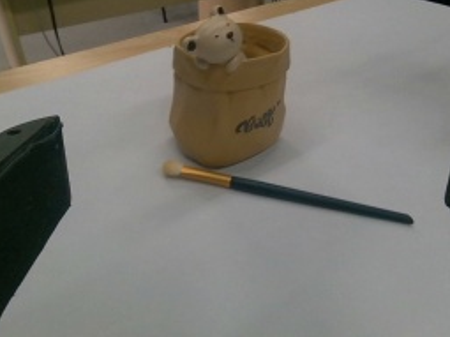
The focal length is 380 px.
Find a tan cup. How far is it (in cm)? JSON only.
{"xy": [228, 104], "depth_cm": 23.7}
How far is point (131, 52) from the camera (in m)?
0.480
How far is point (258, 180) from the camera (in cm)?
24.5
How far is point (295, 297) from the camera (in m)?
0.186
